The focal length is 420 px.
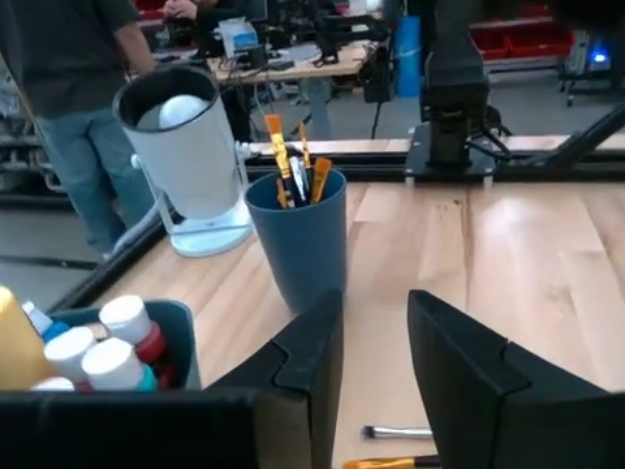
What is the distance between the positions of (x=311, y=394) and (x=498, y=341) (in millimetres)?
35

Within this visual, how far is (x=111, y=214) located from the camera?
1.899 m

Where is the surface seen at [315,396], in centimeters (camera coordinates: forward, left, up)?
(6.5, -0.1, -2.5)

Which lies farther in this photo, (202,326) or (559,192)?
(559,192)

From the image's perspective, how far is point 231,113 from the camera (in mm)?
2093

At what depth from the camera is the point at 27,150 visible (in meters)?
2.676

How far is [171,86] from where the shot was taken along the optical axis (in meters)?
0.470

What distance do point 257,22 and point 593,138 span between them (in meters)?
2.074

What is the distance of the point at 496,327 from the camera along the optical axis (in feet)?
1.141

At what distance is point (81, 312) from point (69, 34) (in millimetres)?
1436

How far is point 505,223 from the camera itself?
480mm

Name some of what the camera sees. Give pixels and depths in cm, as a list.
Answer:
- dark blue cup [298,241]: 33.8 cm

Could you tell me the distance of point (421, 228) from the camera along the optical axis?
0.500m

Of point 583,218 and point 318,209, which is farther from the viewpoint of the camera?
point 583,218

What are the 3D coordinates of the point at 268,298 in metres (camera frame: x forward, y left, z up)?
(0.430, 0.043, -0.065)

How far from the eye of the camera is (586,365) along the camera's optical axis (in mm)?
302

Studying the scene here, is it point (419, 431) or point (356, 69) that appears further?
point (356, 69)

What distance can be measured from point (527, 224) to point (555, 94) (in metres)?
3.783
